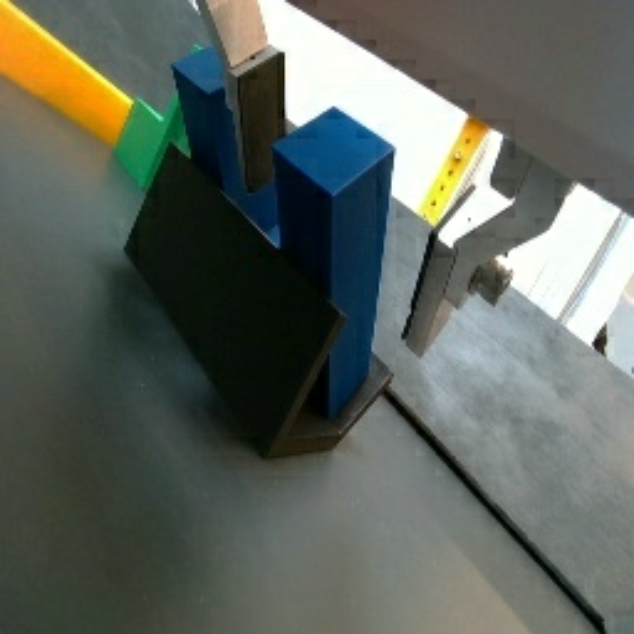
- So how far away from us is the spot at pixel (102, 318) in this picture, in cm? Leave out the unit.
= 13.9
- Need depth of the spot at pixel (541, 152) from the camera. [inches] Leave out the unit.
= 2.5
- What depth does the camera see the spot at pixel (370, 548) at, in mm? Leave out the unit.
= 145
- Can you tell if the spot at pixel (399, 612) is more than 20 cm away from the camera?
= No
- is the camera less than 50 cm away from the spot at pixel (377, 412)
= Yes
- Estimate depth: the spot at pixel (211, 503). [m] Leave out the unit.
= 0.106
